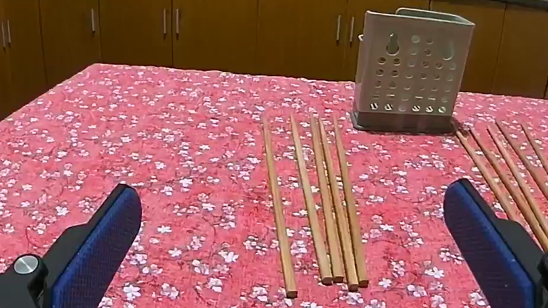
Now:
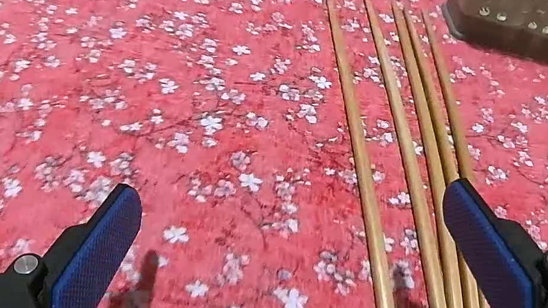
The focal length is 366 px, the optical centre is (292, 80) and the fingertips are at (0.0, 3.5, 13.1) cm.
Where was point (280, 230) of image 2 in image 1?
[224, 226]
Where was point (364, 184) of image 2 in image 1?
[276, 207]
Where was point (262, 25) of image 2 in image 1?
[219, 134]
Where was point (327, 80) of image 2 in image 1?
[257, 159]
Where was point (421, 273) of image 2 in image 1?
[312, 246]
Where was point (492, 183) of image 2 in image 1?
[371, 203]
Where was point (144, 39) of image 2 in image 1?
[144, 143]
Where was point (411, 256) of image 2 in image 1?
[305, 238]
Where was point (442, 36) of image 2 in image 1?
[346, 130]
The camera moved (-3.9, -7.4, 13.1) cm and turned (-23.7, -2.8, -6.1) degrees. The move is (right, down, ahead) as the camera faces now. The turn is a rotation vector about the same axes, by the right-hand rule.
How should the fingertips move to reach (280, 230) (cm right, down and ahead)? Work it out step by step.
In image 1: (224, 226)
Lens distortion: large, but it has little effect on this depth
Corrected for the turn = (224, 226) rotated by (23.7, 2.8, 6.1) degrees = (240, 61)
Parallax in y = 61 - 230 = -169 px
Pixels from centre = 61 - 80 = -19 px
Depth = (focal length * move down - pixels from centre * move ahead) / parallax = (366 * (-7.4) - (-19) * 13.1) / (-169) = (-2708.4 - (-248.9)) / (-169) = -2459.5 / (-169) = 14.6 cm
Right of the camera: about -0.5 cm
Down from the camera: about 6.4 cm
From the fingertips = (right, down, depth) - fingertips = (-0.5, 6.4, 14.6) - (0.0, 3.5, 13.1) = (-0.5, 2.9, 1.5) cm
If I closed now, would that point be between the fingertips? no
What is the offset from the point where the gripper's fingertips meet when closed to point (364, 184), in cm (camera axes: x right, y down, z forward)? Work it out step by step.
In image 1: (276, 207)
Lens distortion: small
Corrected for the turn = (276, 207) rotated by (23.7, 2.8, 6.1) degrees = (290, 50)
Parallax in y = 50 - 184 = -134 px
Pixels from centre = 50 - 80 = -30 px
Depth = (focal length * move down - pixels from centre * move ahead) / parallax = (366 * (-7.4) - (-30) * 13.1) / (-134) = (-2708.4 - (-393)) / (-134) = -2315.4 / (-134) = 17.3 cm
Right of the camera: about 3.5 cm
Down from the camera: about 5.2 cm
From the fingertips = (right, down, depth) - fingertips = (3.5, 5.2, 17.3) - (0.0, 3.5, 13.1) = (3.5, 1.7, 4.2) cm
If I closed now, would that point be between the fingertips? no
